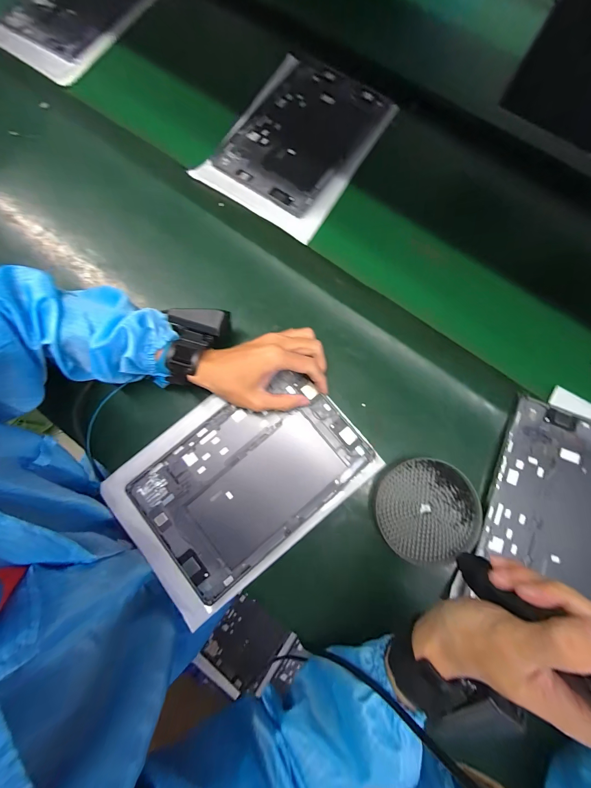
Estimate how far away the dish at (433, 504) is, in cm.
33.4
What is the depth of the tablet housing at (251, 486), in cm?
35.3
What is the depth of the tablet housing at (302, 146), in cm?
44.8
